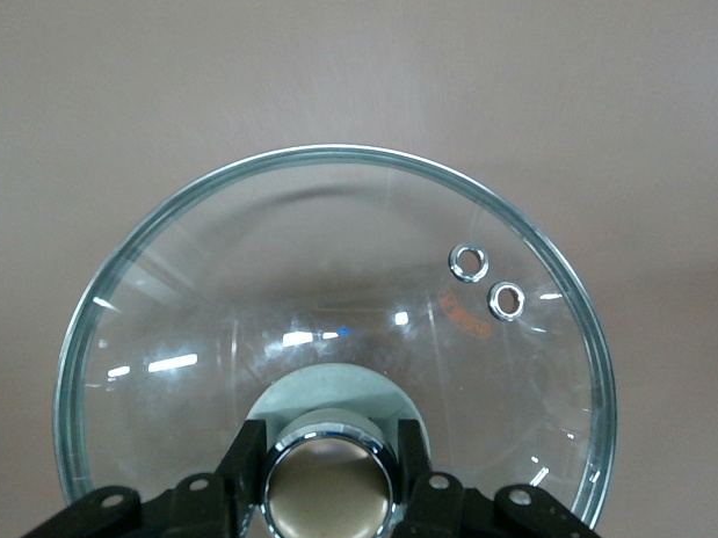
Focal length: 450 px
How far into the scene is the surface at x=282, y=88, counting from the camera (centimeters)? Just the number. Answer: 25.1
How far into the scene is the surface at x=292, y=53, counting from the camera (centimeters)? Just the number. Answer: 24.9
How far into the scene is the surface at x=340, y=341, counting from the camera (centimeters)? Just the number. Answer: 26.7
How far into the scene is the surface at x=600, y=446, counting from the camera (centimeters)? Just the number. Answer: 20.2
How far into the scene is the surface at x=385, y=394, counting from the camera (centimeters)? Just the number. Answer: 16.1
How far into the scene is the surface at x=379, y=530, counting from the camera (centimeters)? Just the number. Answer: 13.2
